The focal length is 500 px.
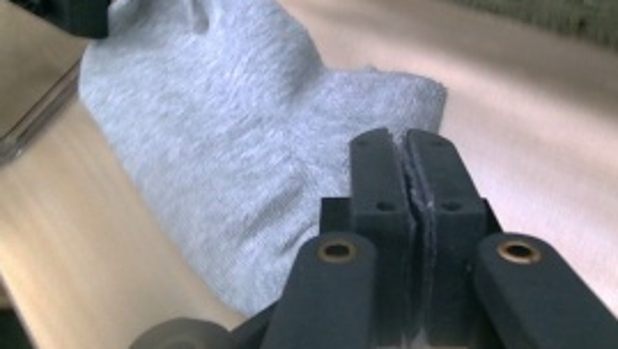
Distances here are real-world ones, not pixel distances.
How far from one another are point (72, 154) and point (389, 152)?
0.202 meters

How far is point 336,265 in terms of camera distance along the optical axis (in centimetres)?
6.8

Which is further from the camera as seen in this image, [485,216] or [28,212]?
[28,212]

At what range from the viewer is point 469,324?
7.8cm

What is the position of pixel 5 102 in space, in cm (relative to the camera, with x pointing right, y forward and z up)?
(-17.3, 29.8, 4.2)

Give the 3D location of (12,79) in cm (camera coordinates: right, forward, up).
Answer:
(-17.5, 30.8, 5.7)

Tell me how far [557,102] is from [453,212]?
0.325 ft

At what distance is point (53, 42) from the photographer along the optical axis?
30.8 cm

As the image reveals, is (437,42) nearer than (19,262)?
Yes

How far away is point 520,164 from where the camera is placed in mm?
149

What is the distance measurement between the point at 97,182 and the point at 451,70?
0.162 meters

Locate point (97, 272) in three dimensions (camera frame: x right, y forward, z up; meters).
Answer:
(-0.082, 0.206, -0.038)

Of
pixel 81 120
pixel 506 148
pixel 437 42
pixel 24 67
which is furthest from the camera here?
pixel 24 67

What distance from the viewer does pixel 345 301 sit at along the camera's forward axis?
61mm

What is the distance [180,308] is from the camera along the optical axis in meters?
0.181

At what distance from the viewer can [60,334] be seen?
200 mm

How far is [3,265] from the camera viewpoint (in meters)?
0.233

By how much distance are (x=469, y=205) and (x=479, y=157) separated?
0.277ft

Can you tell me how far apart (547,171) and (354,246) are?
9.8cm

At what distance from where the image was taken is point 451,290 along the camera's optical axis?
7.9 centimetres

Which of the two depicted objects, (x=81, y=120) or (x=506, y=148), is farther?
(x=81, y=120)

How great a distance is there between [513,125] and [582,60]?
0.105 feet

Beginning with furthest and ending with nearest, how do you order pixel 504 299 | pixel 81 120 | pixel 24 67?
pixel 24 67 → pixel 81 120 → pixel 504 299
